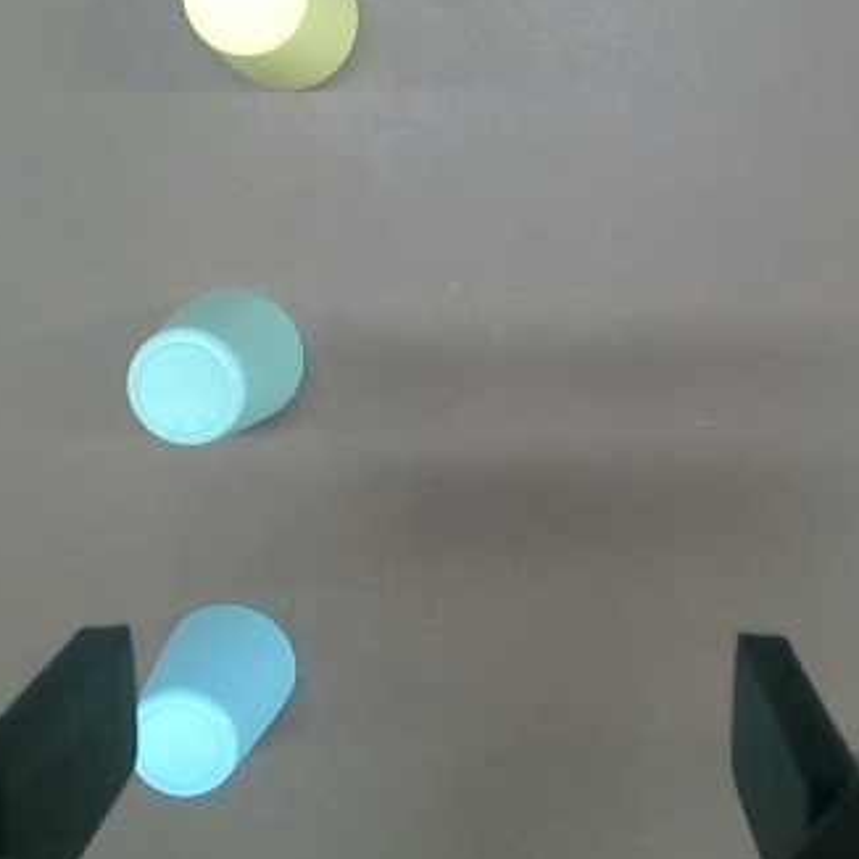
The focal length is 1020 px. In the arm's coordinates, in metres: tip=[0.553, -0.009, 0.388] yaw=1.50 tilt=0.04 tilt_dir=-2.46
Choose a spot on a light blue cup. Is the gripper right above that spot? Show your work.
Light blue cup: pixel (209, 699)
Spot straight below the gripper: (504, 332)
Gap right in the image ≈ -0.143 m
Gap up in the image ≈ -0.169 m
Image right, in the arm's axes = (cos(yaw), sin(yaw)) = (cos(1.50), sin(1.50)) = (0.071, 0.997)
Image up, in the arm's axes = (-sin(yaw), cos(yaw)) = (-0.997, 0.071)
Move = gap right × image right + gap up × image up = -0.143 × (0.071, 0.997) + (-0.169) × (-0.997, 0.071) = (0.158, -0.155) m
New position = tip + move = (0.553, -0.009) + (0.158, -0.155) = (0.711, -0.164) m
Distance to move = √(0.158² + (-0.155)²) = 0.221 m
Lined up (within 0.02 m)? 0.221 ≥ 0.02, so no
